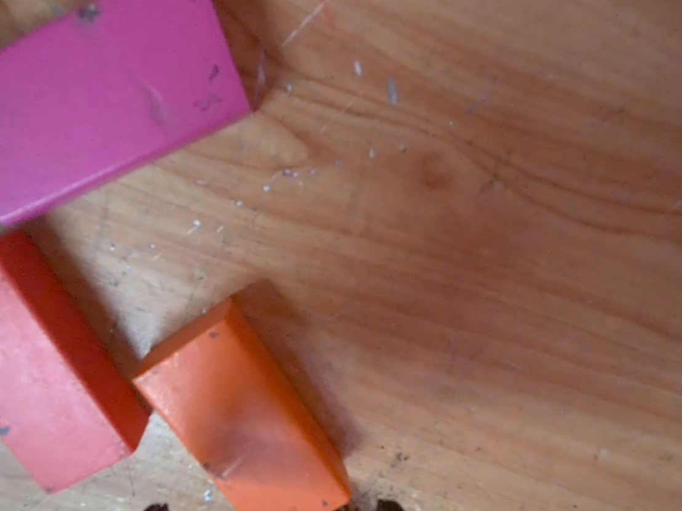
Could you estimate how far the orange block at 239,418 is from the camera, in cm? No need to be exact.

10

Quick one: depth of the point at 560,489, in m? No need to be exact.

0.14

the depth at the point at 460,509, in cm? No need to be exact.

14

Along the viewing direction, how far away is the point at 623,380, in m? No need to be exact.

0.13

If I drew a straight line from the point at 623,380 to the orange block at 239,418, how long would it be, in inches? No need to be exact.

4

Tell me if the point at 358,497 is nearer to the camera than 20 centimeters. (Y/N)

Y

